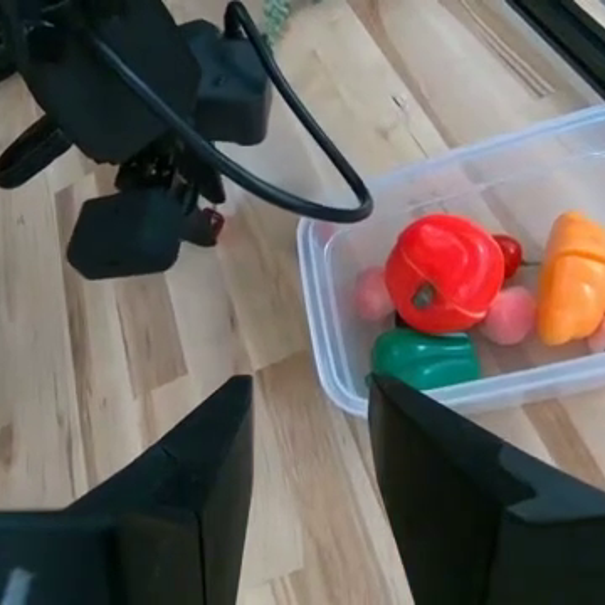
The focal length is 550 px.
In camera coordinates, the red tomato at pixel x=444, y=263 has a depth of 26.3 cm.
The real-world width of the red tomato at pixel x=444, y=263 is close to 5.2 cm.
